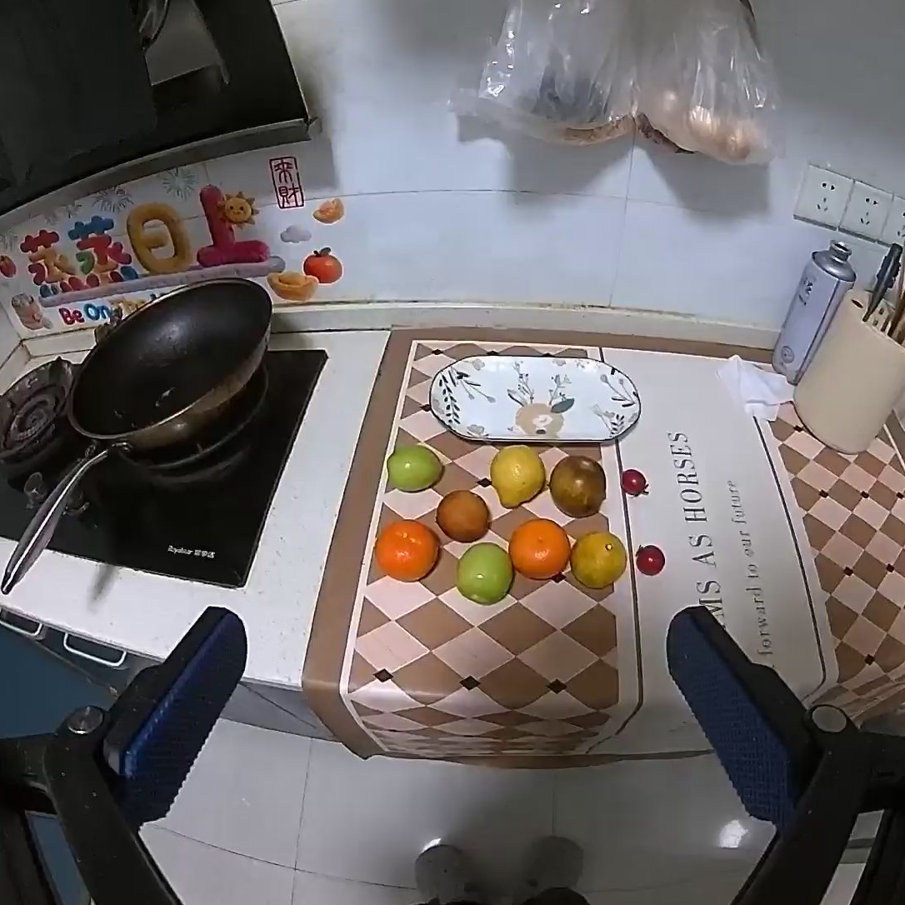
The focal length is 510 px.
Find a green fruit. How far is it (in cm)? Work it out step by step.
Pixel: (414, 467)
Endpoints: (387, 468), (443, 468)
Size in pixels = 443 − 387 = 56 px
Actual size ≈ 6.3 cm
Depth = focal length × actual size ÷ size in pixels = 510 × 6.3 ÷ 56 = 57.4 cm
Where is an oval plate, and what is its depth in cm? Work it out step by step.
Pixel: (534, 398)
Endpoints: (429, 397), (639, 399)
Size in pixels = √((639 − 429)² + (399 − 397)²) = 210 px
Actual size ≈ 27.7 cm
Depth = focal length × actual size ÷ size in pixels = 510 × 27.7 ÷ 210 = 67.3 cm
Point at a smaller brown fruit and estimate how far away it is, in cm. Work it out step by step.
Pixel: (464, 515)
Endpoints: (445, 534), (482, 498)
Size in pixels = √((482 − 445)² + (534 − 498)²) = 52 px
Actual size ≈ 5.3 cm
Depth = focal length × actual size ÷ size in pixels = 510 × 5.3 ÷ 52 = 52.0 cm
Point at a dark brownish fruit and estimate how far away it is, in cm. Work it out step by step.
Pixel: (577, 486)
Endpoints: (568, 456), (588, 516)
Size in pixels = √((588 − 568)² + (516 − 456)²) = 63 px
Actual size ≈ 6.9 cm
Depth = focal length × actual size ÷ size in pixels = 510 × 6.9 ÷ 63 = 55.9 cm
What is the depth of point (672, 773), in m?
0.969
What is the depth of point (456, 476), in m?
0.603
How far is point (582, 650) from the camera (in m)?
0.462
